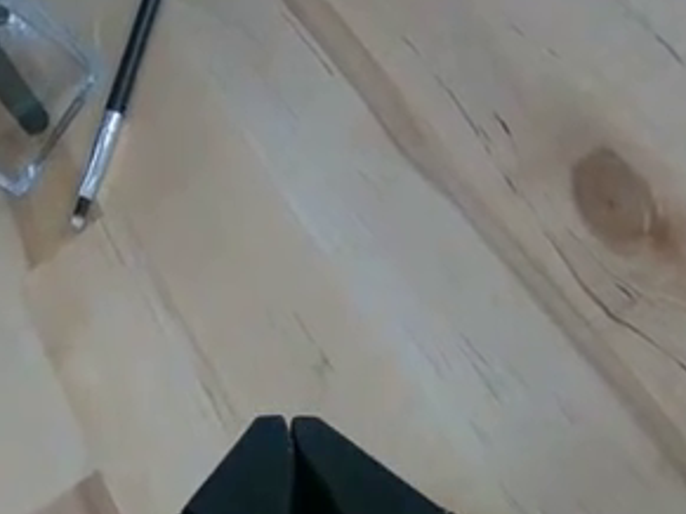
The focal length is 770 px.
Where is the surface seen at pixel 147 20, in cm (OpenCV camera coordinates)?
(-6.5, -7.9, 25.2)

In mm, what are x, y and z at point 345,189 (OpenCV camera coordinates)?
(0, -19, 218)

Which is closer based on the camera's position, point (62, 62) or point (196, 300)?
point (196, 300)

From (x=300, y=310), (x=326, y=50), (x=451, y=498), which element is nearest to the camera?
(x=451, y=498)

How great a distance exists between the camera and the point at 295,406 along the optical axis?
0.202 meters

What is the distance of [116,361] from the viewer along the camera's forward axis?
219 mm

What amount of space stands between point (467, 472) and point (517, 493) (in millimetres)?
12

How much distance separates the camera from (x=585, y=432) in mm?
184

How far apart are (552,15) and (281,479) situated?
0.576 feet

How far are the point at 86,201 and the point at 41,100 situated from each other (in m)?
0.043

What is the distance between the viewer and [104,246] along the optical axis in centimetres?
23.2

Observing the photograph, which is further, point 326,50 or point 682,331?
point 326,50

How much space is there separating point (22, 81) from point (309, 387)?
0.140 meters

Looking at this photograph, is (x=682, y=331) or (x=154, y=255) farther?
(x=154, y=255)

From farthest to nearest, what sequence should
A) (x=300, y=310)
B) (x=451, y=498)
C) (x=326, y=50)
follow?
(x=326, y=50) → (x=300, y=310) → (x=451, y=498)

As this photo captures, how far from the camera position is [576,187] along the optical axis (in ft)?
0.667

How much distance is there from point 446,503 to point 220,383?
2.67 inches

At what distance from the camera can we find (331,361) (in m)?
0.204

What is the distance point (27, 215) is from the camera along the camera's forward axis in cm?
24.3

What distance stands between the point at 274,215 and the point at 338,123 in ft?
0.105

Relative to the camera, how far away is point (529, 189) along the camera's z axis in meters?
0.206

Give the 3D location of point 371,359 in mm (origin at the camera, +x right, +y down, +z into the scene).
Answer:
(7, 27, 201)

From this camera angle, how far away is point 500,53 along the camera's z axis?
0.220 m
